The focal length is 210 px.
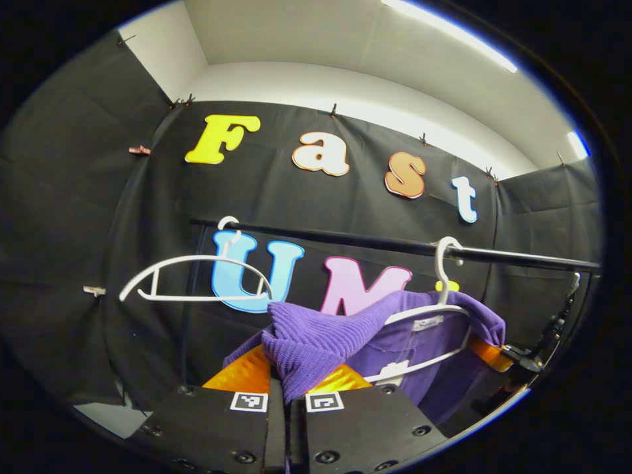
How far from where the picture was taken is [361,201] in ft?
2.50

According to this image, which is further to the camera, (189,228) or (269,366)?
(189,228)

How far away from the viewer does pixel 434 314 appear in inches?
8.17

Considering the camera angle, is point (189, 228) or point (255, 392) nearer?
point (255, 392)

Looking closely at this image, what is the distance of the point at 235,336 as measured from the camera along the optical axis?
648 mm

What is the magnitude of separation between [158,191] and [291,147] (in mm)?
597

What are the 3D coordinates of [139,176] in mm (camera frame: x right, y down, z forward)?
(-773, -320, 656)

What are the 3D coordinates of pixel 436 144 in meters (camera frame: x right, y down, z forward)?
(0.729, -0.602, 0.975)

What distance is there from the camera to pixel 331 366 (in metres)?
0.09

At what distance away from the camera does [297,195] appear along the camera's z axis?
0.74 m

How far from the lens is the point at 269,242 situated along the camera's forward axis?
0.71m

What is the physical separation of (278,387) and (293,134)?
3.036 feet

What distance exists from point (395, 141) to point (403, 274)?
68.9 cm

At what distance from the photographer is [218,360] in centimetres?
61.7

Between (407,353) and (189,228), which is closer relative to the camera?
(407,353)

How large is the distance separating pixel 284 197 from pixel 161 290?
2.046 ft

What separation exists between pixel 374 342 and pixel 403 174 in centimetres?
81.8

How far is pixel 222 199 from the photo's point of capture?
2.302ft

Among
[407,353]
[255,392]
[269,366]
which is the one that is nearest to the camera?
[255,392]

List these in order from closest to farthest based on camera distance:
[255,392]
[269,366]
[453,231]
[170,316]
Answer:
1. [255,392]
2. [269,366]
3. [170,316]
4. [453,231]

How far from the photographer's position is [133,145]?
2.004ft

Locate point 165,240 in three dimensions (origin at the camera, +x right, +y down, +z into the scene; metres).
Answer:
(-0.564, 0.014, 0.649)

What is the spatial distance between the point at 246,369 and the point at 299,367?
0.099 feet
